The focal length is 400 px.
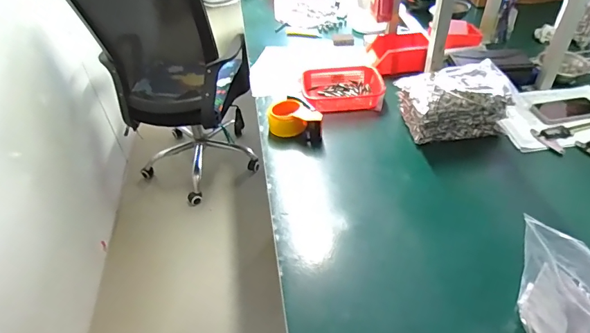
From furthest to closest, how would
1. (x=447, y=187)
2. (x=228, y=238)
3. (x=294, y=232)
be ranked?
(x=228, y=238)
(x=447, y=187)
(x=294, y=232)

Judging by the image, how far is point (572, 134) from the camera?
0.961 metres

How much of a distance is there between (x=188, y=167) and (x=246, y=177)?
29.5 cm

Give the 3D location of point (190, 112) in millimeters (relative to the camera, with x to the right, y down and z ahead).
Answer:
(-446, -233, 1732)

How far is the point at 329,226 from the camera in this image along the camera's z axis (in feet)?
2.616

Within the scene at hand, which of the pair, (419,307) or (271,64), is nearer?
(419,307)

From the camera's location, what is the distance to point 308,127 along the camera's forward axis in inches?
39.81

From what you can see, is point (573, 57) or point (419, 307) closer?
point (419, 307)

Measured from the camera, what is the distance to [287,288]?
0.700 metres

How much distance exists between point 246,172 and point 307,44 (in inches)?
34.46

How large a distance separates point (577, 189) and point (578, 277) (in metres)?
0.465

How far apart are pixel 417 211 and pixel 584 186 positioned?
1.242 ft

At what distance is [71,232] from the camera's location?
1.348 metres

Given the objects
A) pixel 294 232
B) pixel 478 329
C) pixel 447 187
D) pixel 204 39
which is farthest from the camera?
pixel 204 39

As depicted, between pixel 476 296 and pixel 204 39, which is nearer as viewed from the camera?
pixel 476 296

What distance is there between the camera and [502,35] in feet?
4.341

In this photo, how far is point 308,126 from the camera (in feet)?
3.314

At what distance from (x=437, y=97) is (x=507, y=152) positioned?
220mm

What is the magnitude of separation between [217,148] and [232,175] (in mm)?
168

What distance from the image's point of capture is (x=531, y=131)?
0.978 metres

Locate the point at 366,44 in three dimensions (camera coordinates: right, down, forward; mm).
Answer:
(231, -393, 1301)

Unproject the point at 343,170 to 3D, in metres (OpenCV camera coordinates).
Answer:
(0.112, 0.009, 0.926)

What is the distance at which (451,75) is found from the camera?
0.987 m
